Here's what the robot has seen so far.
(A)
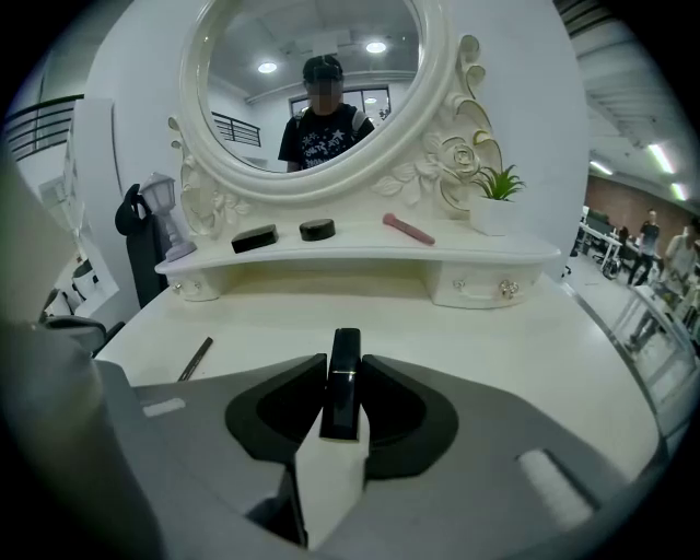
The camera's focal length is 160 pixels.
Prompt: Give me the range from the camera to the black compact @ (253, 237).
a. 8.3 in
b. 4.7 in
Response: a. 8.3 in

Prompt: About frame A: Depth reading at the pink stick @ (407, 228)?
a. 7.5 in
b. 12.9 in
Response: a. 7.5 in

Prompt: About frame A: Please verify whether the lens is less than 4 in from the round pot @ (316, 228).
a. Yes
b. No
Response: b. No

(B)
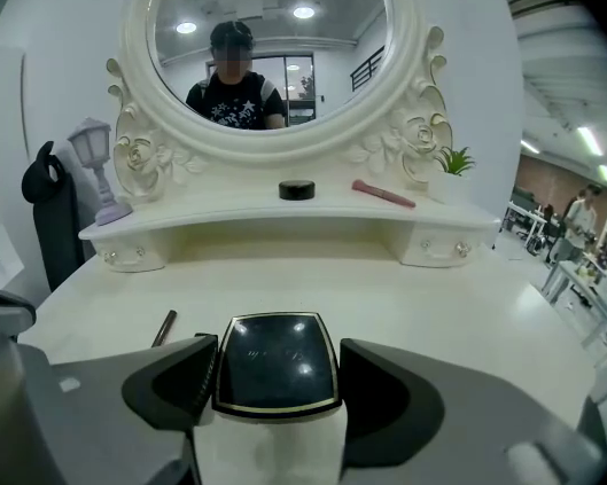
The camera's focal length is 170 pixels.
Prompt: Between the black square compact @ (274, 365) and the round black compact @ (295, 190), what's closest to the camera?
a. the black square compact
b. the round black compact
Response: a. the black square compact

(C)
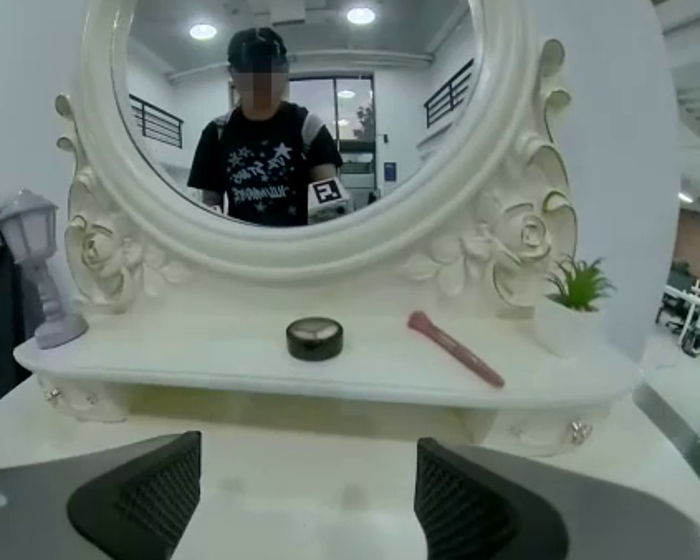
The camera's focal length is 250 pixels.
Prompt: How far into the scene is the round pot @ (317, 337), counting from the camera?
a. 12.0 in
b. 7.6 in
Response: b. 7.6 in

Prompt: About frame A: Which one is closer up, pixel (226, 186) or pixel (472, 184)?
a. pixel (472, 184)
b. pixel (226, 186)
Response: a. pixel (472, 184)

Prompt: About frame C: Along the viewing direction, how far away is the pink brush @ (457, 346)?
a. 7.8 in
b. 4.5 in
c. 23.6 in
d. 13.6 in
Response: a. 7.8 in

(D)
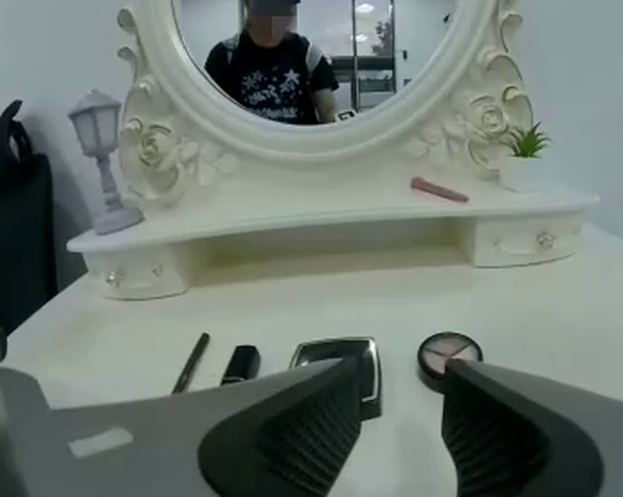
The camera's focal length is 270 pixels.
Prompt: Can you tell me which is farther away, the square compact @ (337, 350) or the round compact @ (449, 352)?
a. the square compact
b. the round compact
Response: a. the square compact

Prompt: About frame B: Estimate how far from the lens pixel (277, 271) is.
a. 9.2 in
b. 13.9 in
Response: a. 9.2 in

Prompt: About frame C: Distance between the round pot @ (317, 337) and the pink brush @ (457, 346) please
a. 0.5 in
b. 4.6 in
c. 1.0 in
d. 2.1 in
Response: b. 4.6 in

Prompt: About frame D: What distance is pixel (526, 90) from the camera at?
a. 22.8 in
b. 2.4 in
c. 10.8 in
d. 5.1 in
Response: c. 10.8 in

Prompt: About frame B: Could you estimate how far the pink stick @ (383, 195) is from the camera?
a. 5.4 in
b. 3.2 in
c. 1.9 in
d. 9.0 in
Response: d. 9.0 in

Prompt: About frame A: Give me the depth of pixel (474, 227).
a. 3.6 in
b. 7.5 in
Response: b. 7.5 in

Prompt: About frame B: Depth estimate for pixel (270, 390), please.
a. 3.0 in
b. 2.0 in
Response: a. 3.0 in

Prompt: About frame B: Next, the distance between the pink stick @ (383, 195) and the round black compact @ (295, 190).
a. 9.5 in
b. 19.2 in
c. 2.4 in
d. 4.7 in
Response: d. 4.7 in

